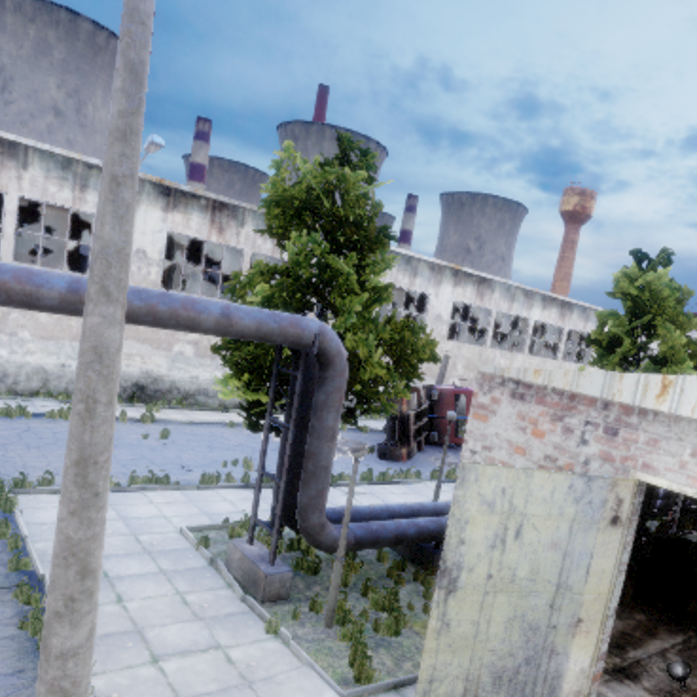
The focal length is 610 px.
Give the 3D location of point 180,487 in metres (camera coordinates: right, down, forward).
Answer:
(-4.63, 4.00, 17.19)

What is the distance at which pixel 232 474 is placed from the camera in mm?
19586

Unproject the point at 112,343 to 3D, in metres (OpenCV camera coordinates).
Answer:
(-2.28, 0.00, 6.24)

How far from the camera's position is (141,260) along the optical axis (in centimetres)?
2847

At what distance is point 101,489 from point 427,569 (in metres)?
9.16

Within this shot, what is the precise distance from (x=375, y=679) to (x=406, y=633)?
170 centimetres

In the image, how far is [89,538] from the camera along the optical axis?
629 centimetres

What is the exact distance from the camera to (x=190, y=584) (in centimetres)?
1152

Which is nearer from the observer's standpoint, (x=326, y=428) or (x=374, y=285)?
(x=326, y=428)

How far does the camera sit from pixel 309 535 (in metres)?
11.7

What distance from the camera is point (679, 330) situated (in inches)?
806

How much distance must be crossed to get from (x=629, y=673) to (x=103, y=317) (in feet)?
34.1

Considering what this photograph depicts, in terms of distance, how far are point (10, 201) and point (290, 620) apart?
21843 millimetres

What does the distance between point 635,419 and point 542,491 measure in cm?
186

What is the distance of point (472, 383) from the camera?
134 feet

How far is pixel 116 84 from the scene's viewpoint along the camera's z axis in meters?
6.14

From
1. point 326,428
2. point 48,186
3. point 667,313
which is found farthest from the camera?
point 48,186

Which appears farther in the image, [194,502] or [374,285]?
[194,502]

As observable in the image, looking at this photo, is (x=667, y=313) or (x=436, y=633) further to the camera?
(x=667, y=313)

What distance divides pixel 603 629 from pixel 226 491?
470 inches

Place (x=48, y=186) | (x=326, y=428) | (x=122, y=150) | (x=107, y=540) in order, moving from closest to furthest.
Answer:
(x=122, y=150), (x=326, y=428), (x=107, y=540), (x=48, y=186)

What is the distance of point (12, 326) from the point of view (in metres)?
26.1

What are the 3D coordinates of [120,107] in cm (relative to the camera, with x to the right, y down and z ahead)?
(-207, -218, 613)
